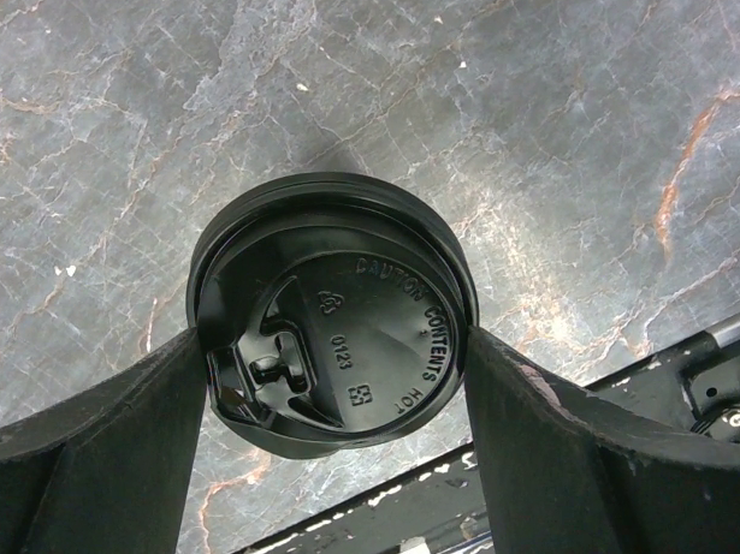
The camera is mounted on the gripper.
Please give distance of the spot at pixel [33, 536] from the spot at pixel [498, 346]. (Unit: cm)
That's roughly 9.8 cm.

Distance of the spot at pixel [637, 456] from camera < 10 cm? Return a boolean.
True

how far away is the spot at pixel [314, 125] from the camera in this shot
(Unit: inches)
Maybe 10.3 in.

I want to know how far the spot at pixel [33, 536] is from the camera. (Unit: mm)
Somewhere near 61 mm.

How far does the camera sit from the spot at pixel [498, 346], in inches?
It's 4.9 in away.

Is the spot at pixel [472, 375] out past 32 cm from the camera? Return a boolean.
False

